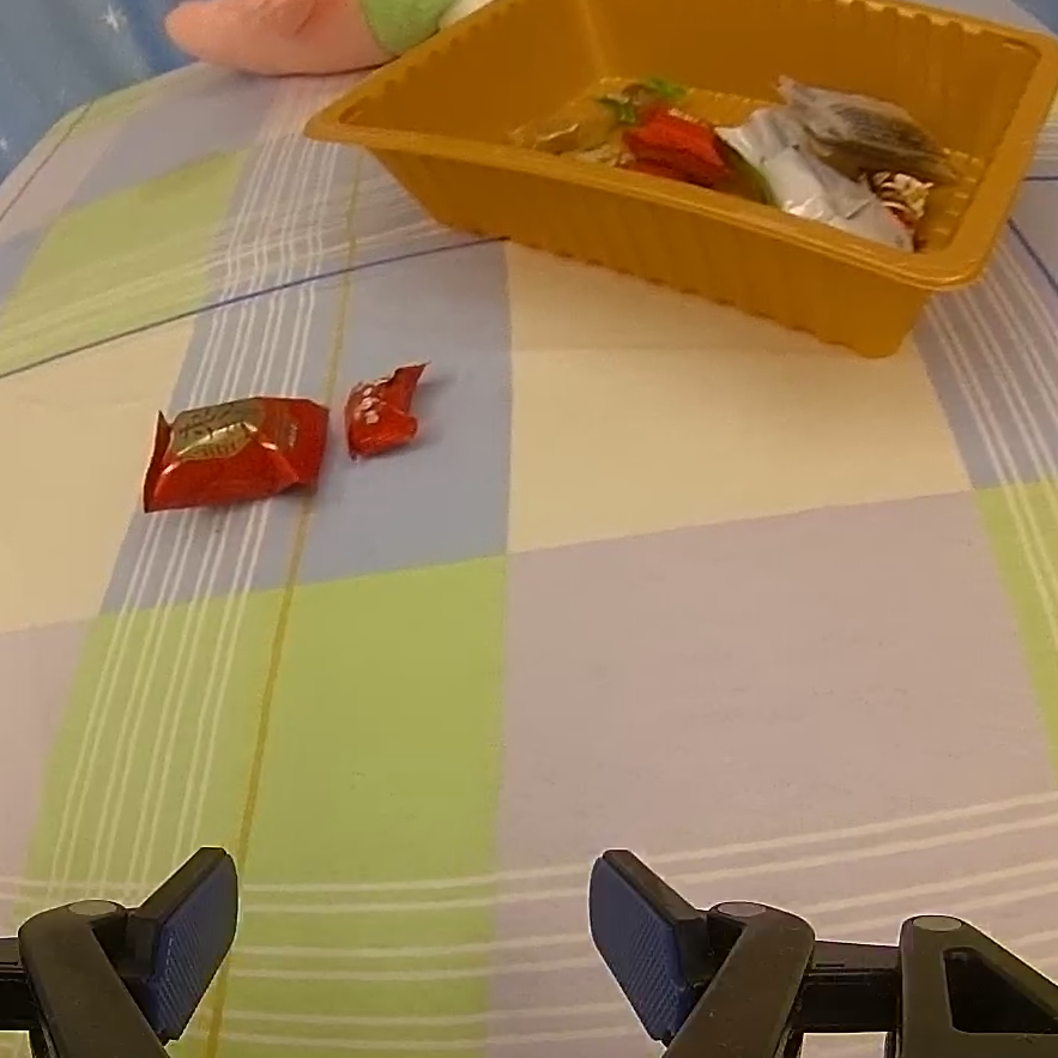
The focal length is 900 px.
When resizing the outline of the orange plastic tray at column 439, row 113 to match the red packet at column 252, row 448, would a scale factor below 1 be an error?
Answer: no
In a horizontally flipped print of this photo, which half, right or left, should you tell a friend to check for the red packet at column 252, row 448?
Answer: right
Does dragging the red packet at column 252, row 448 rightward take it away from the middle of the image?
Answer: no
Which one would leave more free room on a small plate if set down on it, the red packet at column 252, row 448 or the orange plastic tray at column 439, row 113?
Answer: the red packet
